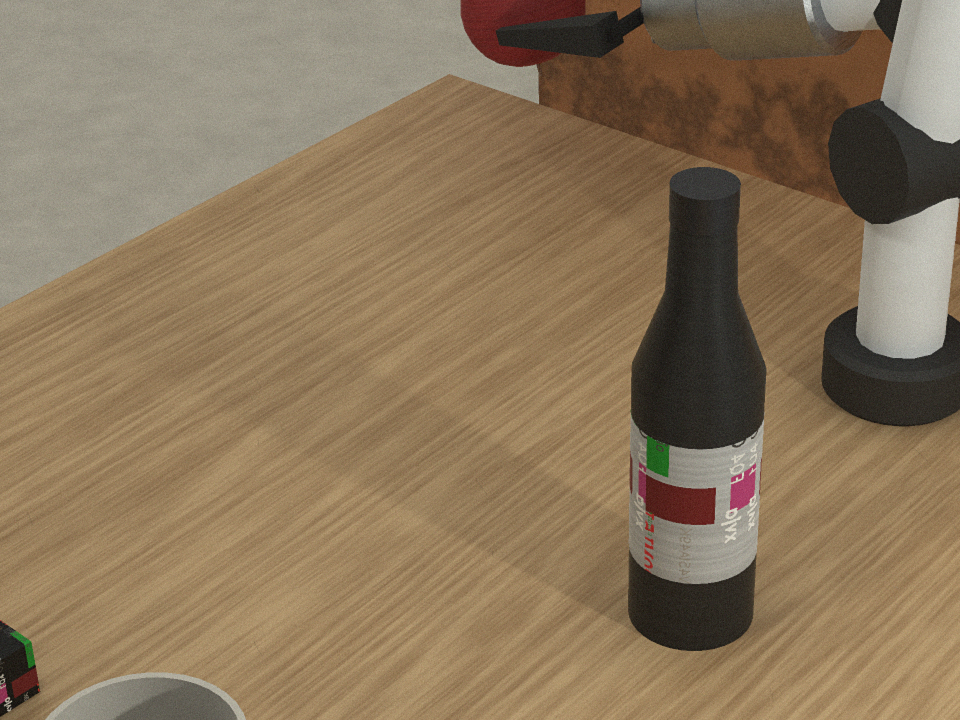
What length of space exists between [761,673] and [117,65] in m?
2.710

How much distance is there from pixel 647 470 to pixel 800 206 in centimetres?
45.1

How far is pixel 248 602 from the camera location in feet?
3.434

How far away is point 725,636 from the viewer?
100.7cm

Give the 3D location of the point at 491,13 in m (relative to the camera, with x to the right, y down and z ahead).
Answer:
(0.007, -0.220, 1.368)

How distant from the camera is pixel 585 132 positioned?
1.468 metres

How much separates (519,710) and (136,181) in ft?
7.555

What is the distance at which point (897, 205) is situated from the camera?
1.086 m

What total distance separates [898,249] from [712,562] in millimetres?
233

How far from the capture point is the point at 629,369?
3.985ft

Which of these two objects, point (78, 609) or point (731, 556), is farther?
point (78, 609)

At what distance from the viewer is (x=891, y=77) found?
3.530ft

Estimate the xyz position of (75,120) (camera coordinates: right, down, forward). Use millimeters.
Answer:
(-631, -374, 3357)

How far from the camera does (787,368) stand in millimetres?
1211

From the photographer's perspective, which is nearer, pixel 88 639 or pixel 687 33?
pixel 88 639

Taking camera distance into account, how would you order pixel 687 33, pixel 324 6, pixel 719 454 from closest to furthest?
pixel 719 454, pixel 687 33, pixel 324 6

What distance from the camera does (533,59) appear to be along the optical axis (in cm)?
138.7

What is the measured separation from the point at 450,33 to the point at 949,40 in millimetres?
2604

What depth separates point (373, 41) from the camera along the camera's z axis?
141.02 inches

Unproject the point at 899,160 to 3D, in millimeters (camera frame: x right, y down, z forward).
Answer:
(209, -100, 1073)

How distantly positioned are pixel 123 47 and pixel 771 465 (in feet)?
8.631

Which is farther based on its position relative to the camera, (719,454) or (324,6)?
(324,6)

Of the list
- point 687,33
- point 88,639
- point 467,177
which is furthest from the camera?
point 467,177
